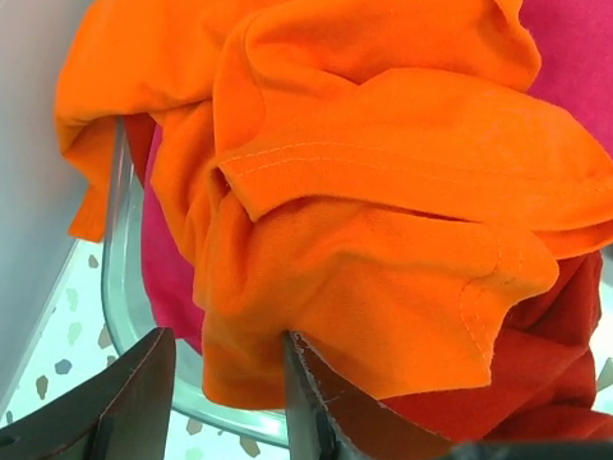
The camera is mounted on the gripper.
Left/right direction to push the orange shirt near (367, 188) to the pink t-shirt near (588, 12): right.
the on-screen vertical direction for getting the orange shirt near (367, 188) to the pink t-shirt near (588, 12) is up
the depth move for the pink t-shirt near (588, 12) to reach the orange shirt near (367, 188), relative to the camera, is closer
